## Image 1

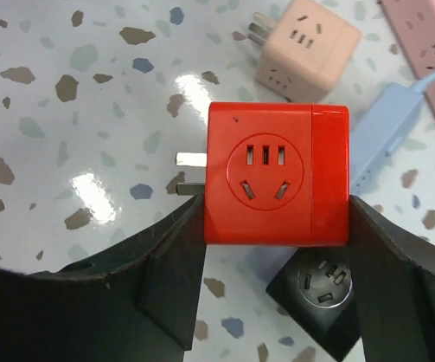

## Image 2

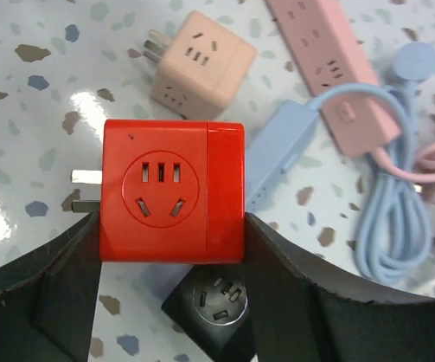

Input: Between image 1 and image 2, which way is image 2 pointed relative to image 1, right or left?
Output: right
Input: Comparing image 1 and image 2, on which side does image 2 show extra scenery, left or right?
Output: right
